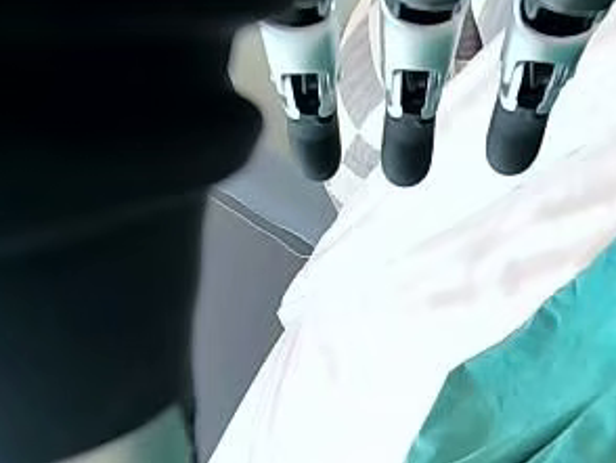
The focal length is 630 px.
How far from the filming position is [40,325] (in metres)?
0.059

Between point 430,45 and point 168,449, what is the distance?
0.405 feet

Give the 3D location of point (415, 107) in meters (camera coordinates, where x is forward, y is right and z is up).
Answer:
(0.180, 0.030, 0.034)

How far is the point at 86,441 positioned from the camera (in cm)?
6.3

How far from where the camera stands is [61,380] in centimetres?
6.1

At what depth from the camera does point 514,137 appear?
0.164m

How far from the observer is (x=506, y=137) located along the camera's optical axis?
166 mm

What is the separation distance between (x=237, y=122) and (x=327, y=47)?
10.1cm

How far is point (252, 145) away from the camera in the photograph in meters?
0.068

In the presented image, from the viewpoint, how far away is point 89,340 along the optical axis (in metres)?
0.061

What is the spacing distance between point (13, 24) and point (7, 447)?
37 mm

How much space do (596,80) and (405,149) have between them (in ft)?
1.134

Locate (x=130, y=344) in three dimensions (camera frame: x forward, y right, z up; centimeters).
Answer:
(6.4, -1.8, -1.1)

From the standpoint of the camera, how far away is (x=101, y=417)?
0.063 metres

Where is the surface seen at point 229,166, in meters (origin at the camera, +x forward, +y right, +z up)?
(0.066, -0.008, 0.006)

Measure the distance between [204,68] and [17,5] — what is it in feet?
0.052

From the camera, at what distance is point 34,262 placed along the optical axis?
58 millimetres
